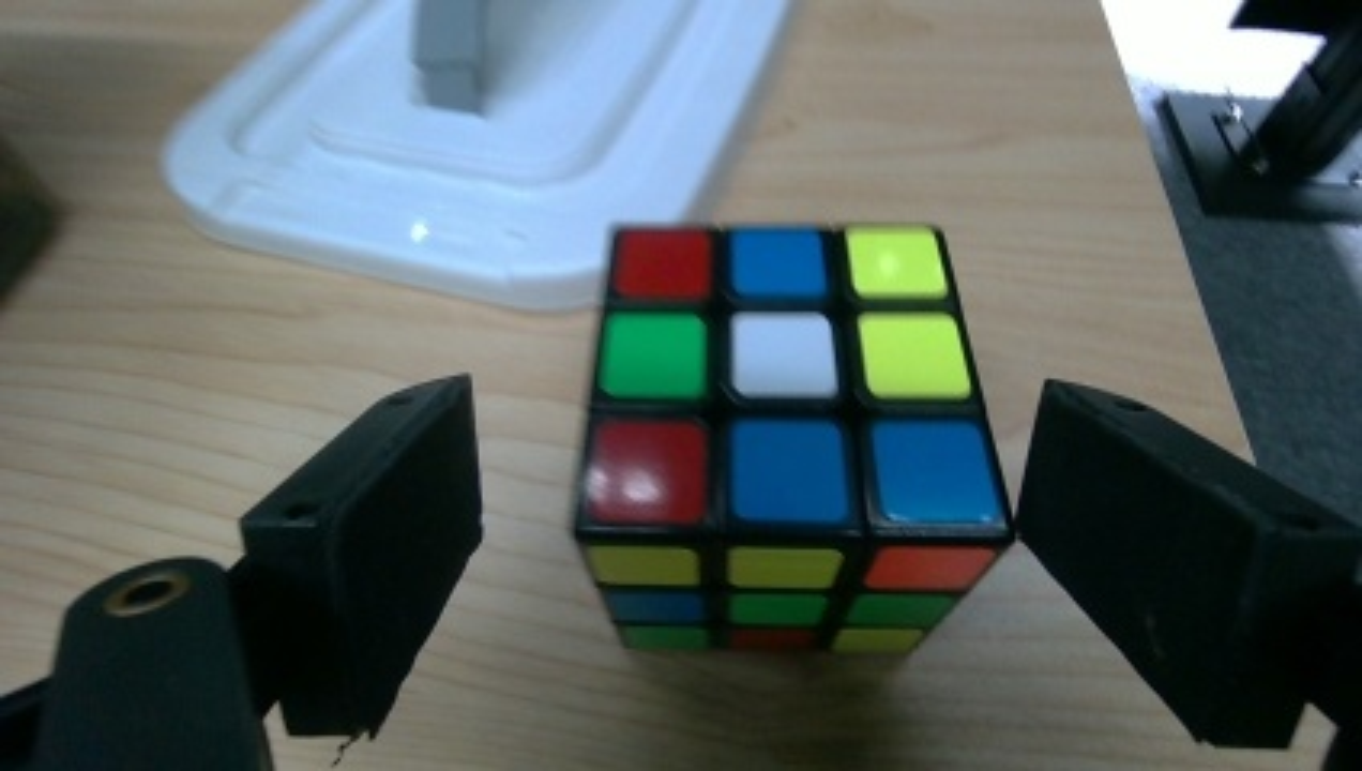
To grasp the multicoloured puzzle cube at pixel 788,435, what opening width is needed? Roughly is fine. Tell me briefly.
About 55 mm.
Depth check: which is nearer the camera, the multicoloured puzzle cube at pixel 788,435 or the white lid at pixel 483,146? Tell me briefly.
The multicoloured puzzle cube is nearer the lens.
